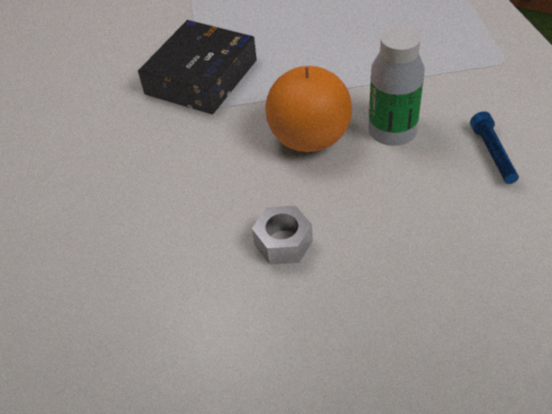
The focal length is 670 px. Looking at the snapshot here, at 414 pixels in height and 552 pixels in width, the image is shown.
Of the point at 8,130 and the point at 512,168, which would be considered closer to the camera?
the point at 512,168

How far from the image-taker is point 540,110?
1.908ft

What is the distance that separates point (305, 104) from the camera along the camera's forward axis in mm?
519

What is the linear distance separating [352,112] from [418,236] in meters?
0.148

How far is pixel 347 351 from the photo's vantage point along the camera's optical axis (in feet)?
1.456

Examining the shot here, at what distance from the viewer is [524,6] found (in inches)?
80.63

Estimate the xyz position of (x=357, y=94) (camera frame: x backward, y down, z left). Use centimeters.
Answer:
(-61.2, -10.4, -7.5)

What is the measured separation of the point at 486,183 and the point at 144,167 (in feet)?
0.929

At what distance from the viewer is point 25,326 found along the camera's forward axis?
1.557ft

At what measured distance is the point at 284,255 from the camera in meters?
0.486

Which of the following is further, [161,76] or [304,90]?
[161,76]

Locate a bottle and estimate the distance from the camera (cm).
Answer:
(396, 87), 51.8 cm

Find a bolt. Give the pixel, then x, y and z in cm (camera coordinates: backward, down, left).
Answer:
(494, 145), at (-53.9, -5.0, -17.7)

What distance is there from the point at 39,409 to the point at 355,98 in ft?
1.196

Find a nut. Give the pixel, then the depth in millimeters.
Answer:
[282, 223], 507 millimeters

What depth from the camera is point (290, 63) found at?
646mm

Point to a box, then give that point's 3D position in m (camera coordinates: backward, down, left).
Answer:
(198, 66), at (-0.606, -0.127, 0.070)

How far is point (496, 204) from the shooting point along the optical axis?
1.693 feet

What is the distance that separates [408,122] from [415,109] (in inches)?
0.49

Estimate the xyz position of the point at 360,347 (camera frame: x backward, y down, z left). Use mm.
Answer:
(-445, 93, -56)

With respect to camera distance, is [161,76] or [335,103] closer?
[335,103]
